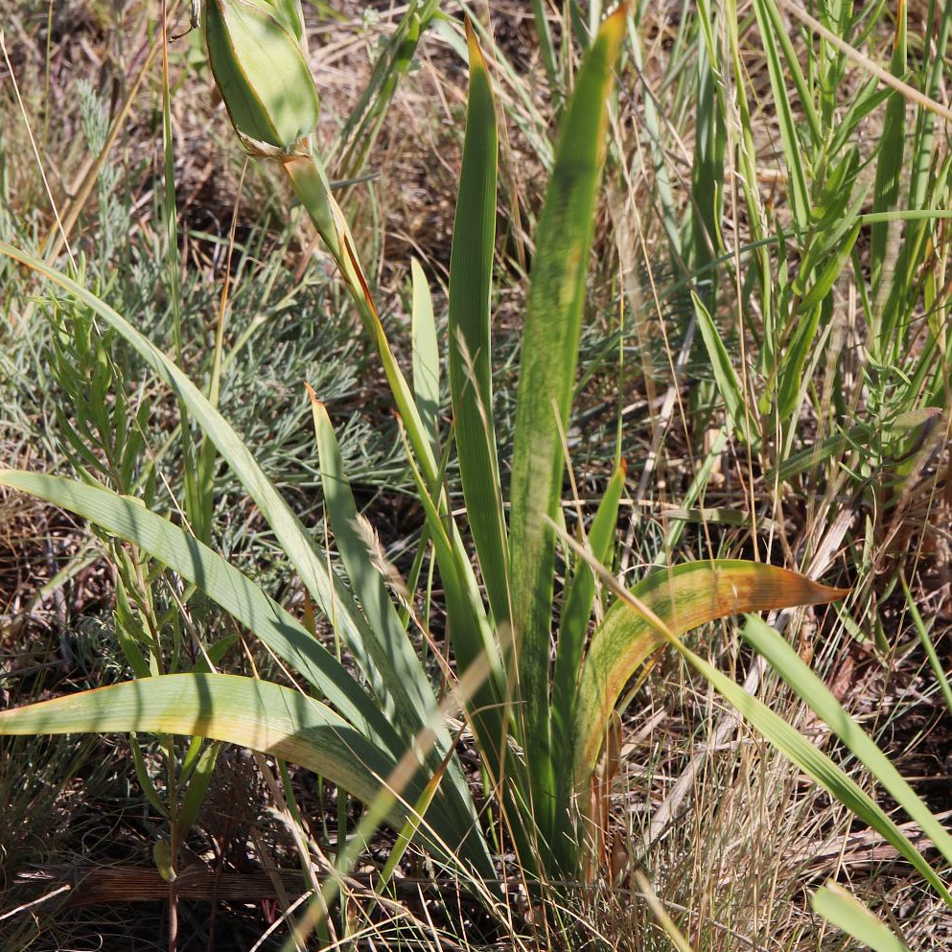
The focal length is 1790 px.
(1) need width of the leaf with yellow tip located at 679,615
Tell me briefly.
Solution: Approximately 0.017 m.
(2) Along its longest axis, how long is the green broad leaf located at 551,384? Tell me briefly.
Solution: Estimated 0.212 m.
